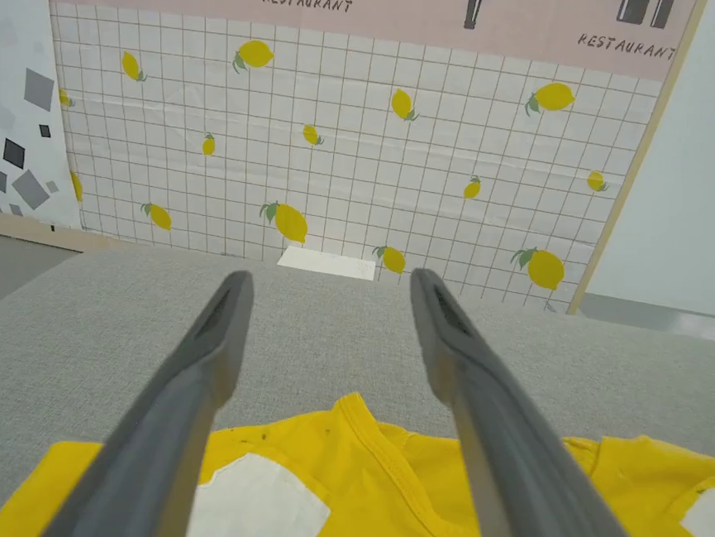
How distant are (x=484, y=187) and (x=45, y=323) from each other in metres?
0.789

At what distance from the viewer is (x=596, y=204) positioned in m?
0.856

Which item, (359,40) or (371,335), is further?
(359,40)

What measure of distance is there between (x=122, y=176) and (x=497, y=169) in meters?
0.851

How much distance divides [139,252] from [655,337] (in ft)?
1.845

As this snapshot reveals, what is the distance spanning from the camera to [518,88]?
0.771m

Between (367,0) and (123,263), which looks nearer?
(123,263)

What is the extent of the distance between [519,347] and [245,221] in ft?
2.383

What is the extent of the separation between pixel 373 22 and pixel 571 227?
0.576 m

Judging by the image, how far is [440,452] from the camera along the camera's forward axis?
23.9cm

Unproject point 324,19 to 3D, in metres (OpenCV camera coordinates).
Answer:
(-0.062, -0.470, 0.734)

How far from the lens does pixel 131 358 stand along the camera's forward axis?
0.279 m

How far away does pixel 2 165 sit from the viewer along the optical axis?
36.06 inches

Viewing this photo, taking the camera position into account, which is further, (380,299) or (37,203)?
(37,203)

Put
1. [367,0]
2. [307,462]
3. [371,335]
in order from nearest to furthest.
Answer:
1. [307,462]
2. [371,335]
3. [367,0]

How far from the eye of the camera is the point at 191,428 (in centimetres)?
6.6

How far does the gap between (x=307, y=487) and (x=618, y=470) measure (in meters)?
0.179

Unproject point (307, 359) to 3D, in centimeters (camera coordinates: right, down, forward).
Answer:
(-3.8, 6.8, 30.3)

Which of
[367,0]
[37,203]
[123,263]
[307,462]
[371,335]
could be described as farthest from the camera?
[37,203]

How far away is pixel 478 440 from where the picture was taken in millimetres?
69

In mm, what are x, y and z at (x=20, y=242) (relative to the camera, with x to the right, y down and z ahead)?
(-955, -71, 1029)

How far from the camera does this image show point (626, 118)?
780mm

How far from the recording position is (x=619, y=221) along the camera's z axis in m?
1.037
